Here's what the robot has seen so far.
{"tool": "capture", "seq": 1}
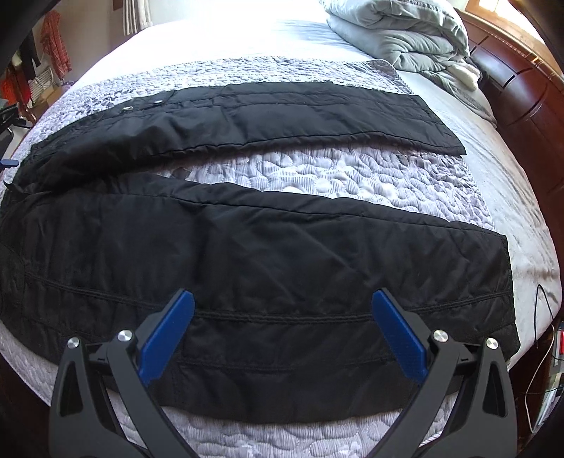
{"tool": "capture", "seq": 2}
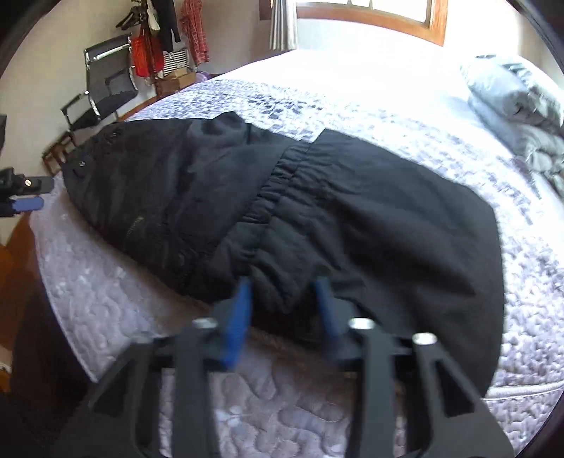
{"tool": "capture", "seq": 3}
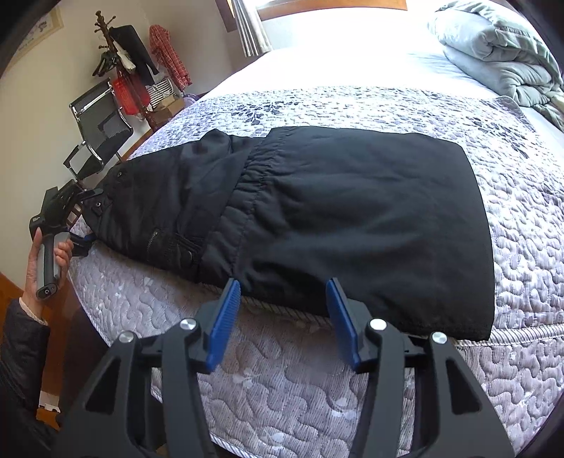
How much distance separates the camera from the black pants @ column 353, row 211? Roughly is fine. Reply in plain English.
About 16 cm.

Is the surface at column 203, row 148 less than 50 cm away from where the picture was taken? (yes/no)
Yes

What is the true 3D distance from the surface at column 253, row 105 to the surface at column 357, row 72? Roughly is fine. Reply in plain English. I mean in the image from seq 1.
Best guess: 40 cm.

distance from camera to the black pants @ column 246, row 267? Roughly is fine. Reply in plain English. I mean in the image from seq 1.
Looks like 16 cm.

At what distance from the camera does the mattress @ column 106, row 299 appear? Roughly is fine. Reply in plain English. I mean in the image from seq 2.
The camera is 16 cm from the mattress @ column 106, row 299.

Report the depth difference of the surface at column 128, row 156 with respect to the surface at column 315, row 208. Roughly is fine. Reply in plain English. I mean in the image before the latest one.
Roughly 8 cm farther from the camera.

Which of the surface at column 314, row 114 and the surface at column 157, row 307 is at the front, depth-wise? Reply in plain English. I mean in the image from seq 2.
Should be the surface at column 157, row 307.

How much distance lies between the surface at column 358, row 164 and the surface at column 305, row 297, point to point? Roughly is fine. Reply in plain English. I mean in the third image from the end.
Around 17 cm.

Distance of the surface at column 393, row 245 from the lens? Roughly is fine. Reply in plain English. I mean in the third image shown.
The surface at column 393, row 245 sits about 14 cm away.

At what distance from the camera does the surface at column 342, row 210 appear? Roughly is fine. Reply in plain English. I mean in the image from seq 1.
Its depth is about 19 cm.

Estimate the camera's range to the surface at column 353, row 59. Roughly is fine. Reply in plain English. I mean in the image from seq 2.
The camera is 102 cm from the surface at column 353, row 59.

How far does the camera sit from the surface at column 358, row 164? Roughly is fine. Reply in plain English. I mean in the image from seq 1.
Estimated at 24 cm.

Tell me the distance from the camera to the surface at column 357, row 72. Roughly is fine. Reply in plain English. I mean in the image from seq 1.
Close to 44 cm.

